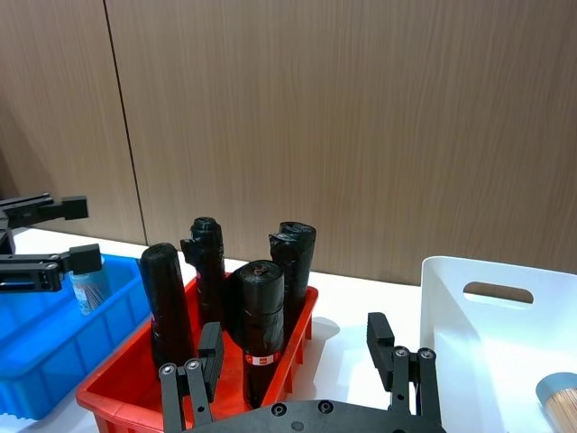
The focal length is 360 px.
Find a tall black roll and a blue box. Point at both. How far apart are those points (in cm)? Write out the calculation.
Tall black roll: at (173, 346), depth ~ 39.4 cm
Blue box: at (65, 354), depth ~ 39.1 cm
Difference in the image plane ~ 12.0 cm
Depth difference = 39.4 - 39.1 = 0.3 cm
Distance = sqrt(difference in the image plane**2 + depth difference**2) = sqrt(12.0**2 + 0.3**2) = 12.0 cm
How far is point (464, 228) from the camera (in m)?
0.56
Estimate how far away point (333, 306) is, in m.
0.56
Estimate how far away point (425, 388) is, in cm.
12.4
